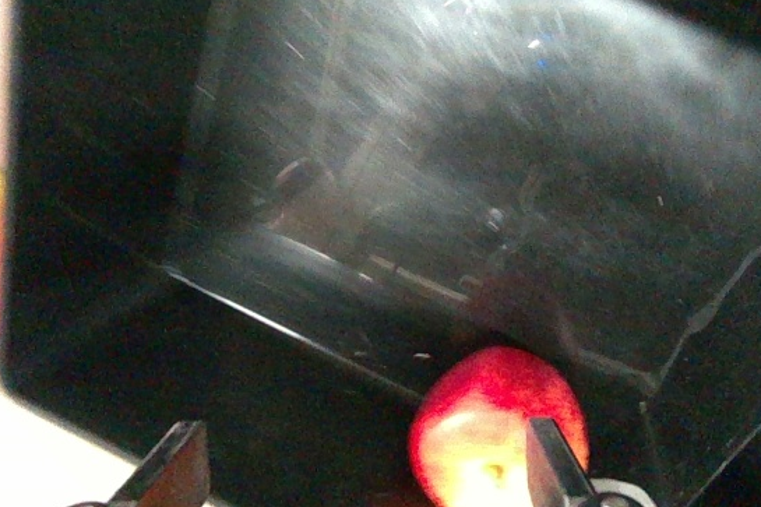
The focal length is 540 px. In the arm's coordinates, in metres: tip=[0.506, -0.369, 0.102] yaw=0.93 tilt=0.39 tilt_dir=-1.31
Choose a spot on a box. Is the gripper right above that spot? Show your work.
Box: at (440, 95)
Going straight down, the gripper lands at: (440, 265)
Error right in the picture ≈ 0.001 m
Error up in the picture ≈ 0.083 m
Picture right, in the arm's axes = (cos(yaw), sin(yaw)) = (cos(0.93), sin(0.93)) = (0.598, 0.802)
Picture up, in the arm's axes = (-sin(yaw), cos(yaw)) = (-0.802, 0.598)
Move = error right × picture right + error up × picture up = 0.001 × (0.598, 0.802) + 0.083 × (-0.802, 0.598) = (-0.066, 0.050) m
Target = tip + move = (0.506, -0.369) + (-0.066, 0.050) = (0.440, -0.319) m
Distance to move = √((-0.066)² + 0.050²) = 0.083 m
Lined up (within 0.02 m)? 0.083 ≥ 0.02, so no
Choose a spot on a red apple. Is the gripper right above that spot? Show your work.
Red apple: at (490, 451)
Going straight down, the gripper lands at: (440, 265)
Error right in the picture ≈ 0.034 m
Error up in the picture ≈ -0.061 m
Picture right, in the arm's axes = (cos(yaw), sin(yaw)) = (cos(0.93), sin(0.93)) = (0.598, 0.802)
Picture up, in the arm's axes = (-sin(yaw), cos(yaw)) = (-0.802, 0.598)
Move = error right × picture right + error up × picture up = 0.034 × (0.598, 0.802) + (-0.061) × (-0.802, 0.598) = (0.069, -0.009) m
Target = tip + move = (0.506, -0.369) + (0.069, -0.009) = (0.575, -0.378) m
Distance to move = √(0.069² + (-0.009)²) = 0.070 m
Lined up (within 0.02 m)? 0.070 ≥ 0.02, so no
